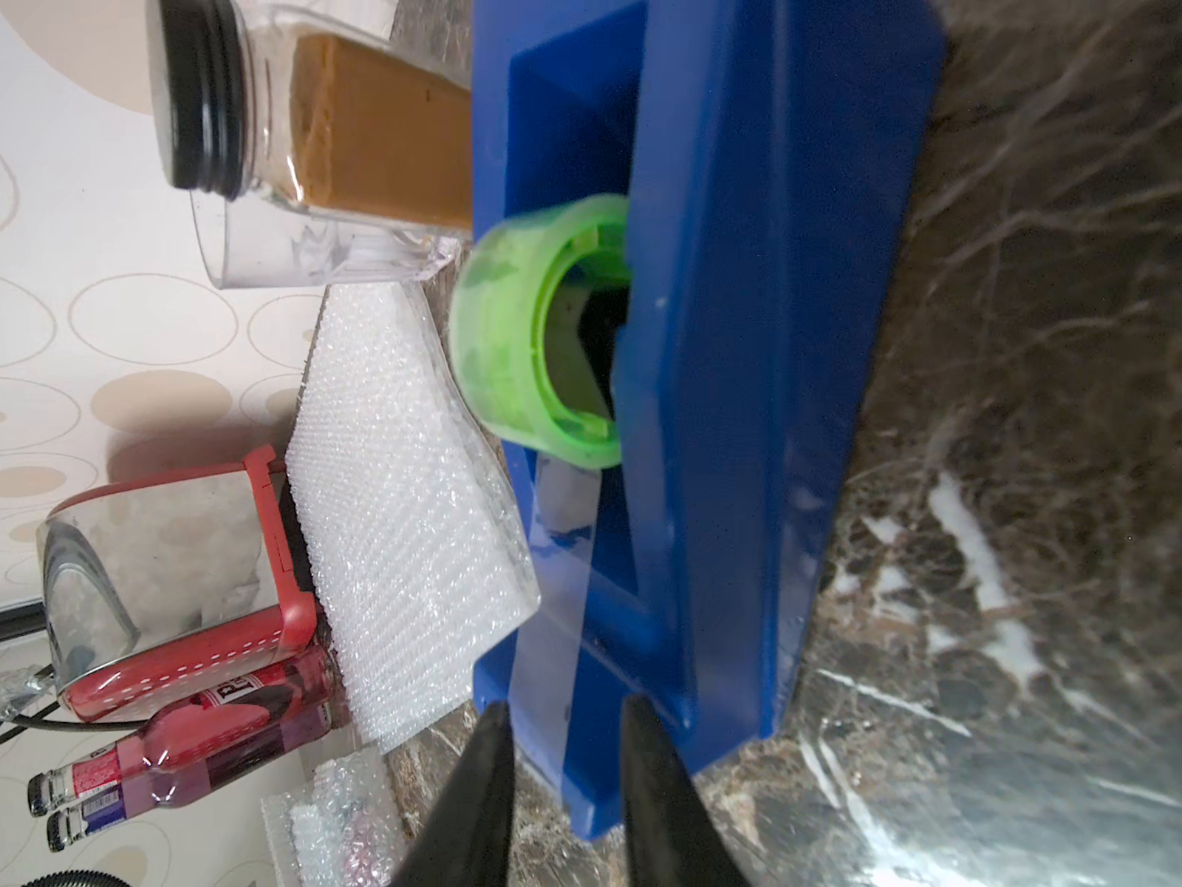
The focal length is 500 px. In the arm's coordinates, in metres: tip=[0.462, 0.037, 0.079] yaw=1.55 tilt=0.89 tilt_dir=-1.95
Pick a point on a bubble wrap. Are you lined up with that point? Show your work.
Bubble wrap: pixel (423, 574)
Going straight down, the gripper lands at: (748, 608)
Error right in the picture ≈ -0.194 m
Error up in the picture ≈ -0.058 m (measured parallel to the ground, though from here the point appears above the landing spot)
Picture right, in the arm's axes = (cos(yaw), sin(yaw)) = (cos(1.55), sin(1.55)) = (0.021, 1.000)
Picture up, in the arm's axes = (-sin(yaw), cos(yaw)) = (-1.000, 0.021)
Move = error right · picture right + error up · picture up = -0.194 · (0.021, 1.000) + (-0.058) · (-1.000, 0.021) = (0.054, -0.195) m
New position = tip + move = (0.462, 0.037) + (0.054, -0.195) = (0.516, -0.158) m
Distance to move = √(0.054² + (-0.195)²) = 0.202 m
Lined up (within 0.02 m)? 0.202 ≥ 0.02, so no
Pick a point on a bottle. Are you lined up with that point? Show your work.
Bottle: pixel (300, 115)
Going straight down, the gripper lands at: (748, 608)
Error right in the picture ≈ -0.082 m
Error up in the picture ≈ 0.117 m
Picture right, in the arm's axes = (cos(yaw), sin(yaw)) = (cos(1.55), sin(1.55)) = (0.021, 1.000)
Picture up, in the arm's axes = (-sin(yaw), cos(yaw)) = (-1.000, 0.021)
Move = error right · picture right + error up · picture up = -0.082 · (0.021, 1.000) + 0.117 · (-1.000, 0.021) = (-0.119, -0.080) m
New position = tip + move = (0.462, 0.037) + (-0.119, -0.080) = (0.343, -0.043) m
Distance to move = √((-0.119)² + (-0.080)²) = 0.143 m
Lined up (within 0.02 m)? 0.143 ≥ 0.02, so no
